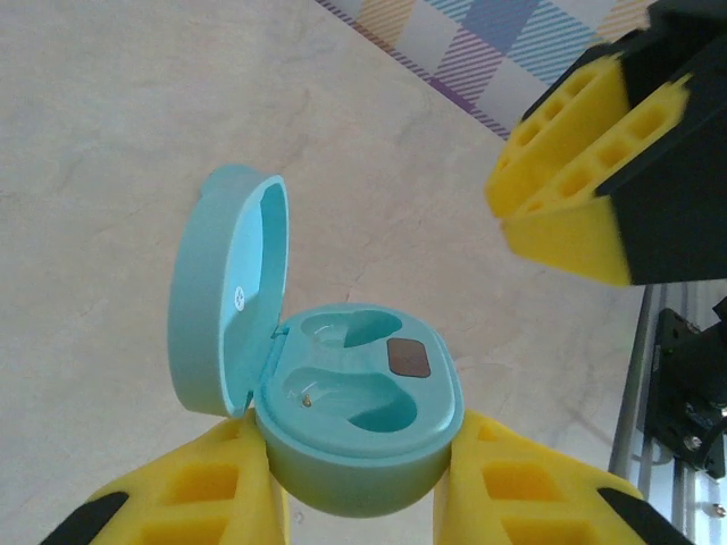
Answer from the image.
**Where along the depth axis is the spot at pixel (240, 183), counting from the camera?**
8.0 cm

**Tell me the distance between the camera and the spot at pixel (165, 476).**
6.4 cm

**Need the camera-distance difference: the spot at pixel (239, 106) minus the spot at pixel (73, 404).**
22.7 cm

**What distance separates the spot at pixel (216, 492) from the camera?**
6.8 cm

**In this picture, how far from the camera is the spot at pixel (67, 221)?**
29.5 cm

**Are the camera and the spot at pixel (373, 317) separated by more than 14 cm? (Y/N)**
N

